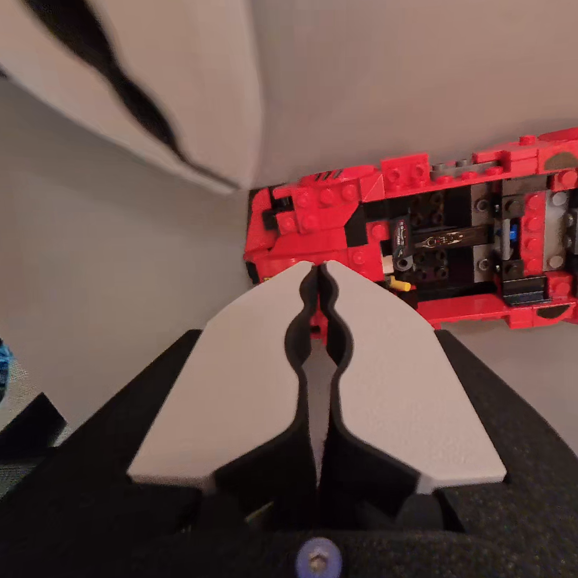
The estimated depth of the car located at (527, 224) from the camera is 14 cm.
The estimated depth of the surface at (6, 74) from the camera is 10 cm.
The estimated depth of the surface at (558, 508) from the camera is 6 cm.
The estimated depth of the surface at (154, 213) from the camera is 17 cm.
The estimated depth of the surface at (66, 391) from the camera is 22 cm.
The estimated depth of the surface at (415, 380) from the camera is 8 cm.
